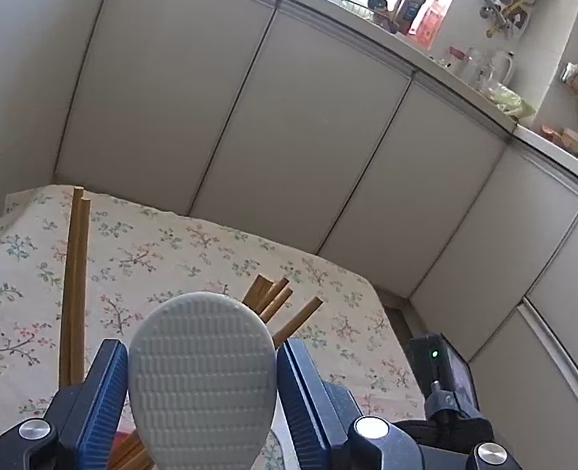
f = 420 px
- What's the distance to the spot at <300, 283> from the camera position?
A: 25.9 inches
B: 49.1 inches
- A
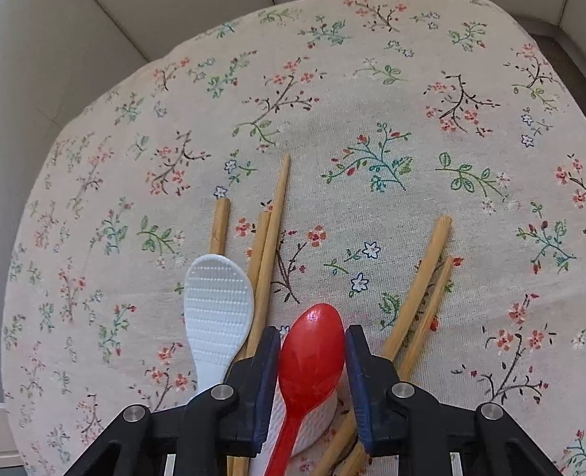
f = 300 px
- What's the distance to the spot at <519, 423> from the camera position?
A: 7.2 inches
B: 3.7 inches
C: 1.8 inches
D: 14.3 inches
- B
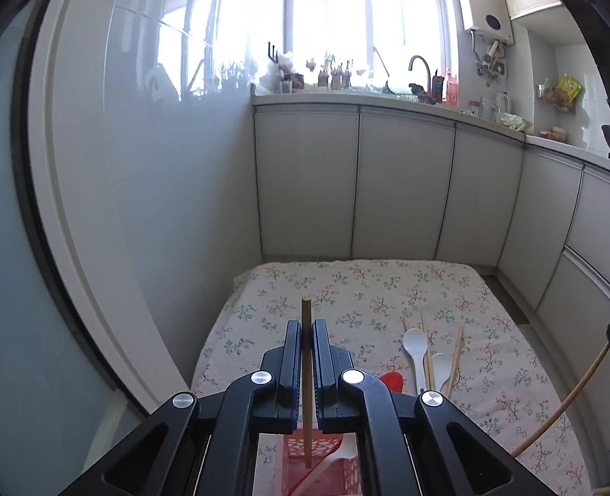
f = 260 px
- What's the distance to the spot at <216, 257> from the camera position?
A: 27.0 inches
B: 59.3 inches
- A
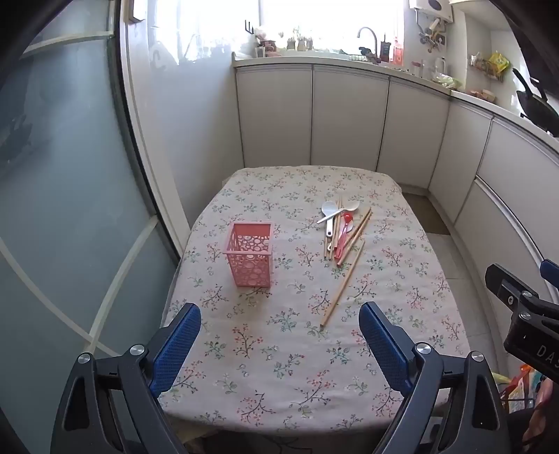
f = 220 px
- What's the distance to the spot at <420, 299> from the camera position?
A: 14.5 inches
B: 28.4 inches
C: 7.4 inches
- A
